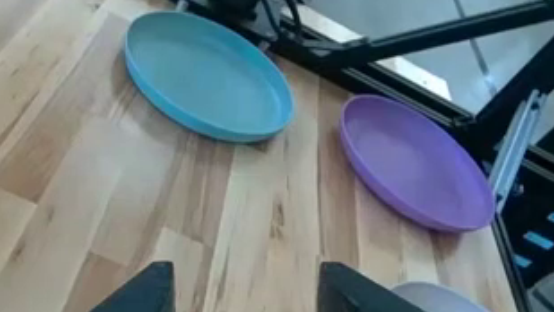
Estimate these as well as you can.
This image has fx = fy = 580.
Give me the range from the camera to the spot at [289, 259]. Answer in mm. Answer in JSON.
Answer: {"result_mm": 476}
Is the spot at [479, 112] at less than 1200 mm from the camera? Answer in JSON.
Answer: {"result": true}
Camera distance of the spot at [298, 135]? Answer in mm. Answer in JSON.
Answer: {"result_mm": 622}
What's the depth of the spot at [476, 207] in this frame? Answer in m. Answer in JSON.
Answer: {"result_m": 0.666}
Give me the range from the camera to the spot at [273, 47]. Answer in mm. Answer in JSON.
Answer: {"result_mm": 729}
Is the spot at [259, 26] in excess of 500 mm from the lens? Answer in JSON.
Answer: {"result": true}
